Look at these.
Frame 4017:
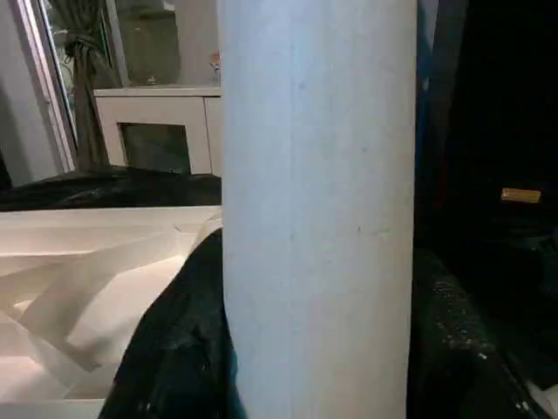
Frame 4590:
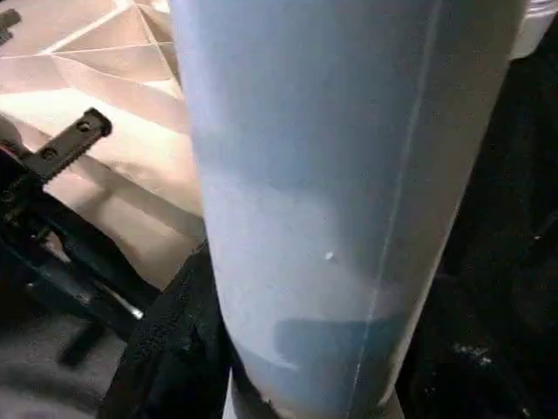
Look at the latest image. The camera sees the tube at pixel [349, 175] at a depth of 0.046 m.
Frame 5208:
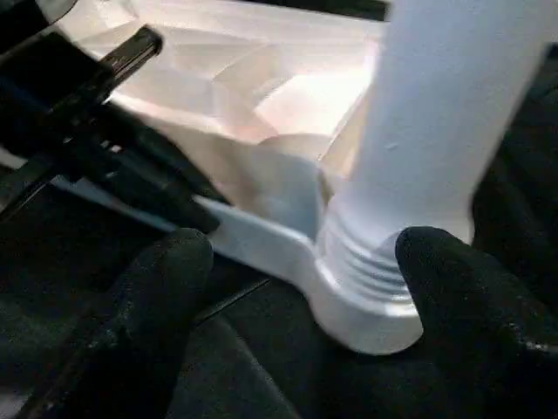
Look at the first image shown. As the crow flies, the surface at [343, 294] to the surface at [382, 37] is 0.047 m.
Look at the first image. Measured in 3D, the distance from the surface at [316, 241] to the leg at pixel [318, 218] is 0.004 m.
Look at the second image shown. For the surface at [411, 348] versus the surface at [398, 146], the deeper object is the surface at [411, 348].
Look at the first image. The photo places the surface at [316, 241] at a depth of 0.061 m.
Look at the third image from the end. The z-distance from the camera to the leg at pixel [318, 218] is 0.060 m.
